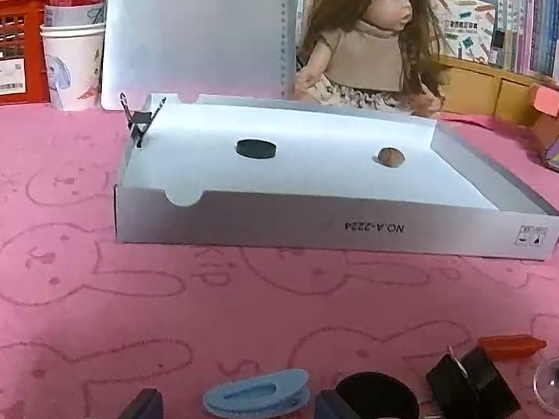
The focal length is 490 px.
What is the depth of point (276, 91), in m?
0.536
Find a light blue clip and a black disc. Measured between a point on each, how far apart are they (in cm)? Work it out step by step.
Light blue clip: pixel (256, 391), depth ≈ 17.7 cm
Black disc: pixel (256, 149), depth ≈ 39.5 cm
Gap in the image plane ≈ 15.1 cm
Depth gap = 39.5 − 17.7 = 21.8 cm
Total distance = √(gap in the image plane² + depth gap²) = √(15.1² + 21.8²) = 26.5 cm
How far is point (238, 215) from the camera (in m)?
0.266
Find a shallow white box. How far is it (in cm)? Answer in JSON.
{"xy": [330, 227], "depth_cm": 27.6}
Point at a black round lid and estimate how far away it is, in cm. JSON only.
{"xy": [372, 393], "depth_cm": 18.3}
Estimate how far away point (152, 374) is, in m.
0.194
